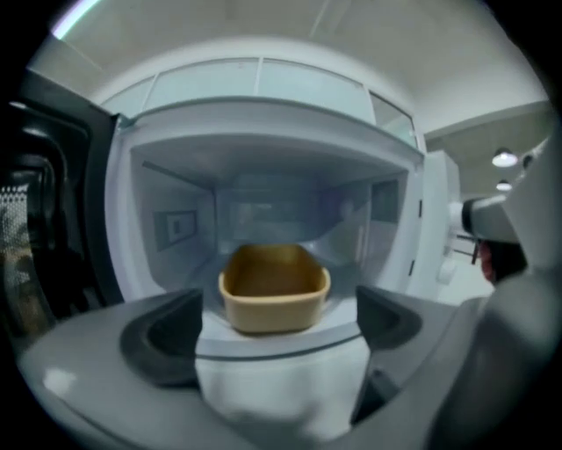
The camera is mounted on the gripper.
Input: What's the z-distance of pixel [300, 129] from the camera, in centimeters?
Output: 8.8 centimeters
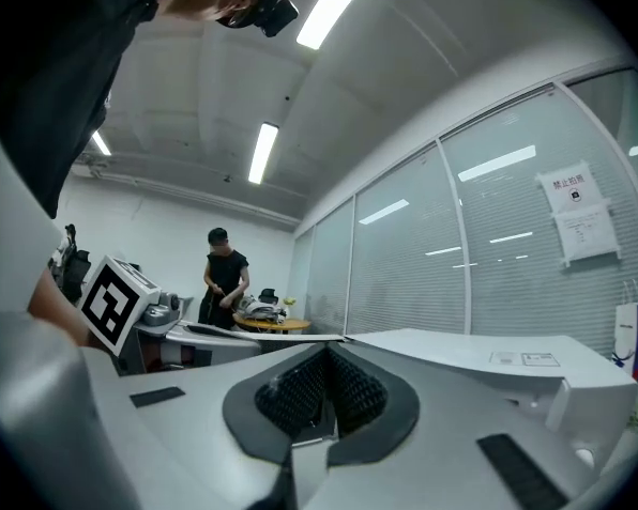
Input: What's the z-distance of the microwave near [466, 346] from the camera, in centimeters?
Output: 19.4 centimeters
